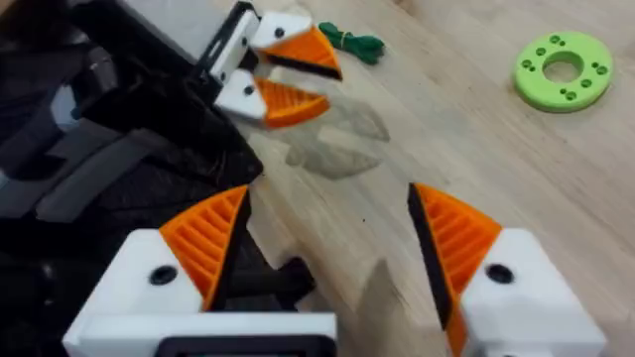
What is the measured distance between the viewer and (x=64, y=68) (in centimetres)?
76.8

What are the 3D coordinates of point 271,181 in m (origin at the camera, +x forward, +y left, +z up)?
(0.506, 0.070, -0.012)

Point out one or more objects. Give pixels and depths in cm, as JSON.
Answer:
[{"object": "vegetable", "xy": [353, 42], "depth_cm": 48.7}]

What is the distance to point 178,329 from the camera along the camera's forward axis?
0.381ft

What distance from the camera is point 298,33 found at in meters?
0.321

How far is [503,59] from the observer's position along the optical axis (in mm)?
430

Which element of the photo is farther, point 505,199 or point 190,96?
point 505,199

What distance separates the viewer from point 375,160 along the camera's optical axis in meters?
0.458

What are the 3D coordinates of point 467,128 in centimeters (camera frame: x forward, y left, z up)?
(42.6, -17.1, 5.3)

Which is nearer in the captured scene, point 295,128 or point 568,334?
point 568,334

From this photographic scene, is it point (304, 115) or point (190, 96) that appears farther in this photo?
point (190, 96)

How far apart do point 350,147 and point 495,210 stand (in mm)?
187

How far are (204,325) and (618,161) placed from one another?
16.55 inches

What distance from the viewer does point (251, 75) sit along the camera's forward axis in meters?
0.310

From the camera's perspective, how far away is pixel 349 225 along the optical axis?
0.449m

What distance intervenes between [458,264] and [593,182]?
34.4 cm

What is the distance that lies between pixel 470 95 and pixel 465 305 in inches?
15.29

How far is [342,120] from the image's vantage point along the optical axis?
1.603 feet
